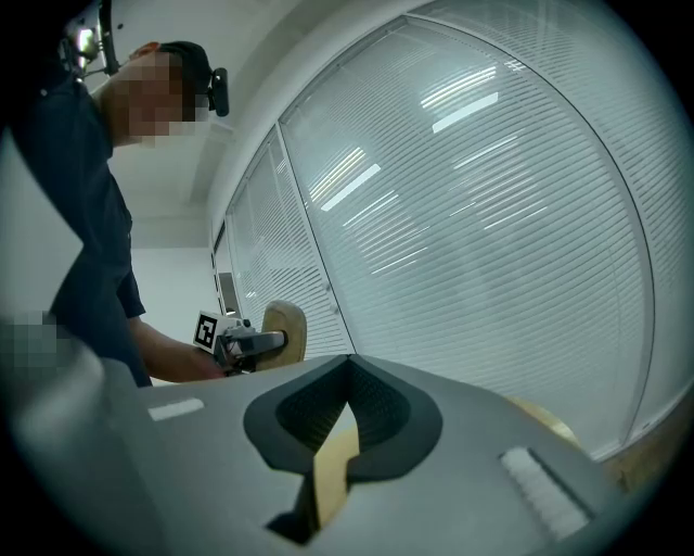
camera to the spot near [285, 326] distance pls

Its depth is about 0.244 m.

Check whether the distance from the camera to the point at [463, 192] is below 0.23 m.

No.

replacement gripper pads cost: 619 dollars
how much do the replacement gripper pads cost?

619 dollars

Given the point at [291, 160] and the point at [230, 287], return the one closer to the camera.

It's the point at [291, 160].

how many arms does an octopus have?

an octopus has eight arms.

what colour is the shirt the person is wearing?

the shirt is dark blue.

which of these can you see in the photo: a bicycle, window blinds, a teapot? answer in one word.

blinds

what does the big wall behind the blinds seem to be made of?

glass panels

